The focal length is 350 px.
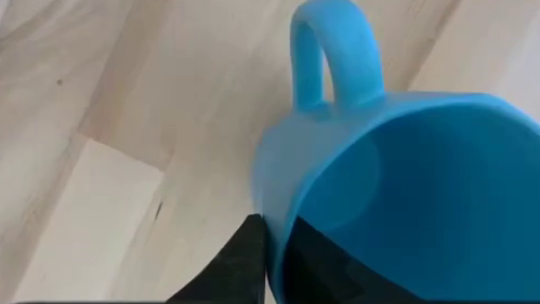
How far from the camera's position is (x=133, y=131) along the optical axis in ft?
0.540

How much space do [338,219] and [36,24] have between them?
15.8 cm

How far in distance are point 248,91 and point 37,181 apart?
0.111 meters

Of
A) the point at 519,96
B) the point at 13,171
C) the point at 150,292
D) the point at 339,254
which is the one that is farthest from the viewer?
the point at 519,96

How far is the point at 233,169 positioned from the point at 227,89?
0.132 ft

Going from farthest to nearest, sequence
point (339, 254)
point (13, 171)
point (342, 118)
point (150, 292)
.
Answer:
point (150, 292) > point (13, 171) > point (342, 118) > point (339, 254)

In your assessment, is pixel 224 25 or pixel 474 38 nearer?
pixel 224 25

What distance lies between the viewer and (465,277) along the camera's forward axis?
0.121 meters

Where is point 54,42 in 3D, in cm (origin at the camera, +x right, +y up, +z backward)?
(-9.6, 4.9, -14.9)

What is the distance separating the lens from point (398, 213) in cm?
14.9

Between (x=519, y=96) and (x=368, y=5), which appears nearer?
(x=368, y=5)

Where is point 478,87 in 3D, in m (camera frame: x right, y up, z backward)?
(0.113, 0.035, -0.200)

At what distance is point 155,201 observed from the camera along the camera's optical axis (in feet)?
0.570

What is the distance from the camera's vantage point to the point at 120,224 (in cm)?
17.2

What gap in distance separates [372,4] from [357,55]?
3.93 inches

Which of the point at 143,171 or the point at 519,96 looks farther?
the point at 519,96

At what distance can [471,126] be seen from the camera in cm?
11.5

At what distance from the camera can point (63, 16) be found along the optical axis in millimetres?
148

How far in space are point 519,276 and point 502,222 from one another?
0.017 metres

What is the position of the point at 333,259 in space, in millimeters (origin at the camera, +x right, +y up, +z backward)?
(13, -23, -75)

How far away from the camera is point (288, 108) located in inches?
7.06

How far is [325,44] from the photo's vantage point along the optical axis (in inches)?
3.83

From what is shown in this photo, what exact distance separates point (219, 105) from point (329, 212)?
0.073 m
